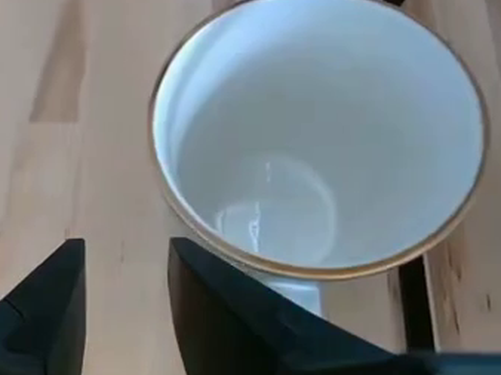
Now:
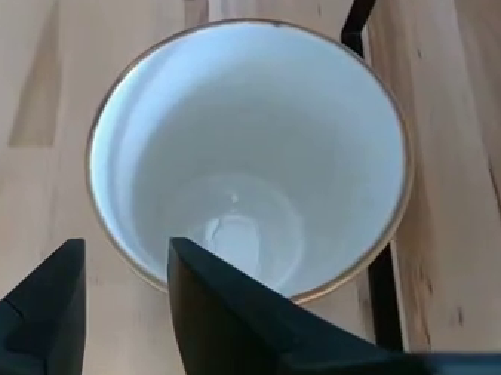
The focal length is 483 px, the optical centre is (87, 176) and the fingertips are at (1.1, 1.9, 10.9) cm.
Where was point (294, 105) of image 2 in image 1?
[359, 78]
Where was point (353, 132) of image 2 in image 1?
[427, 106]
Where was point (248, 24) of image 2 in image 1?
out of view
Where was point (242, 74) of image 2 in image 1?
[303, 44]
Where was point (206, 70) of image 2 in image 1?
[267, 39]
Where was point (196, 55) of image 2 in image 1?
[258, 23]
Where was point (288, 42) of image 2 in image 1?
[356, 12]
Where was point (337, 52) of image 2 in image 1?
[410, 24]
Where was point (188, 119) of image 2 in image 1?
[243, 90]
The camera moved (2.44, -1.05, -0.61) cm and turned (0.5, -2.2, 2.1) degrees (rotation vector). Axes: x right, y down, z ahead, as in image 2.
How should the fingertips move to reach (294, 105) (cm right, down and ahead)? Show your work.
In image 1: (359, 78)
Lens distortion: small
Corrected for the turn = (359, 78) rotated by (-0.5, 2.2, -2.1) degrees = (380, 70)
Parallax in x = 380 - 294 = 86 px
Pixels from centre = 380 - 87 = 293 px
Depth = (focal length × move right - pixels from centre × move ahead) / parallax = (483 × 2.44 - 293 × (-0.61)) / 86 = (1178.52 - (-178.73)) / 86 = 1357.25 / 86 = 15.8 cm
Right of the camera = (x - centre x) × depth / focal length = (294 - 87) × 15.8 / 483 = 6.8 cm
Down from the camera = (y - centre y) × depth / focal length = (105 - 176) × 15.8 / 483 = -2.3 cm
Offset = (right, down, depth) - fingertips = (6.8, -2.3, 15.8) - (1.1, 1.9, 10.9) = (5.7, -4.2, 4.9) cm
Between the fingers? no
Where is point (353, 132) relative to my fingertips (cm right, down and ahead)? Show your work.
In image 1: (427, 106)
Lens distortion: small
Corrected for the turn = (427, 106) rotated by (-0.5, 2.2, -2.1) degrees = (452, 95)
Parallax in x = 452 - 353 = 99 px
Pixels from centre = 452 - 87 = 365 px
Depth = (focal length × move right - pixels from centre × move ahead) / parallax = (483 × 2.44 - 365 × (-0.61)) / 99 = (1178.52 - (-222.65)) / 99 = 1401.17 / 99 = 14.2 cm
Right of the camera = (x - centre x) × depth / focal length = (353 - 87) × 14.2 / 483 = 7.8 cm
Down from the camera = (y - centre y) × depth / focal length = (132 - 176) × 14.2 / 483 = -1.3 cm
Offset = (right, down, depth) - fingertips = (7.8, -1.3, 14.2) - (1.1, 1.9, 10.9) = (6.7, -3.2, 3.3) cm
Between the fingers? no
